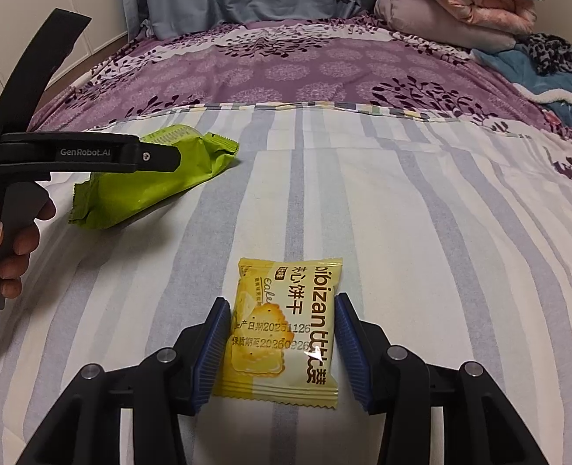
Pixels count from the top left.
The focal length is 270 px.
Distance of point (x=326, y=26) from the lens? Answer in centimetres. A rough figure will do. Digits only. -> 78
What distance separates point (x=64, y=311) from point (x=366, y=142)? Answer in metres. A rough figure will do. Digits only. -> 0.31
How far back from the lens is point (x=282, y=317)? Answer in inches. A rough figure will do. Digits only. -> 4
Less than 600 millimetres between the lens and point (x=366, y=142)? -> yes
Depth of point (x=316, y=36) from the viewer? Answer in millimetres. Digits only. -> 690
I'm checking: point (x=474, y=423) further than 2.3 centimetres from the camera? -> yes
